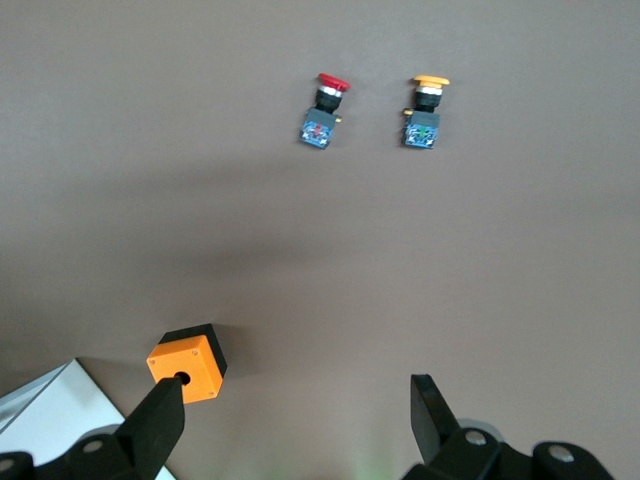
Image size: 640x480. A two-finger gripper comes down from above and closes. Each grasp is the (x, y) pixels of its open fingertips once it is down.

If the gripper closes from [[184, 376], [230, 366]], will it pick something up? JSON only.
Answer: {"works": true}

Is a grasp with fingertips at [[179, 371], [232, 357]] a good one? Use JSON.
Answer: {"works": true}

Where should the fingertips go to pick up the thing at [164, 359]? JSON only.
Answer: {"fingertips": [[186, 385], [226, 358]]}

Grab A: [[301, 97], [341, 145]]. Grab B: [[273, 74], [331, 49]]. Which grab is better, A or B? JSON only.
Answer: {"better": "A", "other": "misses"}

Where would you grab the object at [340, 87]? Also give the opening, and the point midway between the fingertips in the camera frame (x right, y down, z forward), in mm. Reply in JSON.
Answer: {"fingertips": [[302, 103], [348, 121]], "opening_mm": 58, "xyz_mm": [4, -150, 450]}

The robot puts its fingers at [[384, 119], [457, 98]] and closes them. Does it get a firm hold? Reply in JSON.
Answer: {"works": true}

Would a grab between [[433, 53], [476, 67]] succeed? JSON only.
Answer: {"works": false, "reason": "misses"}

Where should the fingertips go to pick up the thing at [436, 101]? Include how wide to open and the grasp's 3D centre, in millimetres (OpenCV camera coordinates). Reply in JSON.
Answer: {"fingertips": [[394, 108], [445, 116]], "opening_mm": 60, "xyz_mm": [114, -151, 451]}

